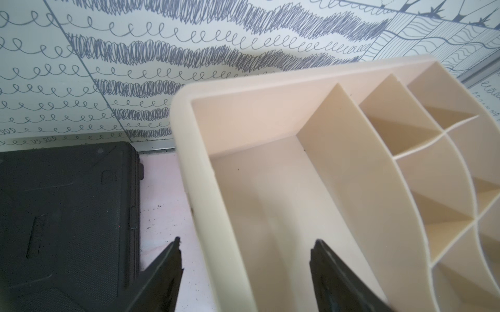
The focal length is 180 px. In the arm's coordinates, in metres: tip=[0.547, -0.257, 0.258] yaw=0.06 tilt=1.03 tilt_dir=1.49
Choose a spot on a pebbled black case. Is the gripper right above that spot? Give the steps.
Pebbled black case: at (67, 210)
Spot straight below the gripper: (217, 258)
Gap right in the image ≈ -0.193 m
Gap up in the image ≈ 0.050 m
Image right, in the arm's axes = (cos(yaw), sin(yaw)) = (cos(0.06), sin(0.06)) = (0.998, 0.060)
Image up, in the arm's axes = (-sin(yaw), cos(yaw)) = (-0.060, 0.998)
Move = gap right × image right + gap up × image up = -0.193 × (0.998, 0.060) + 0.050 × (-0.060, 0.998) = (-0.196, 0.038) m
Goal = tip + move = (0.547, -0.257) + (-0.196, 0.038) = (0.351, -0.219) m
Length of the move = √((-0.196)² + 0.038²) = 0.200 m
Lined up (within 0.02 m)? 0.200 ≥ 0.02, so no
